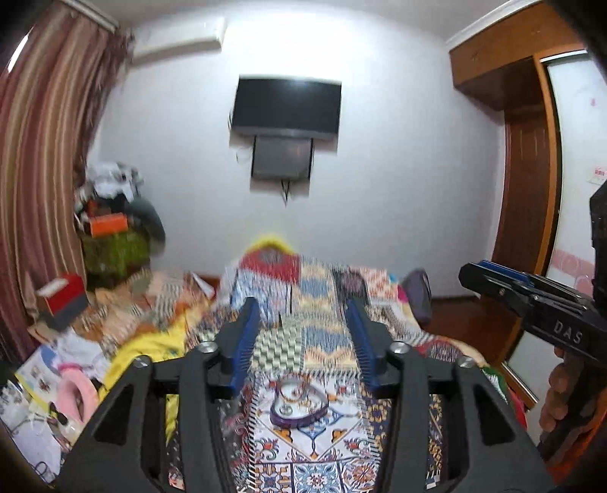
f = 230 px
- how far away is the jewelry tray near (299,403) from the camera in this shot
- Estimated at 33.3 cm.
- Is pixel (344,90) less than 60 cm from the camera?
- no
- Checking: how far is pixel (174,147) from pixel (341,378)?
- I get 177.5 cm.
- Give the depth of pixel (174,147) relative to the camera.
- About 144.3 cm from the camera.
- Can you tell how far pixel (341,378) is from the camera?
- About 42.0 cm.
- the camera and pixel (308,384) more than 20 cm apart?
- yes
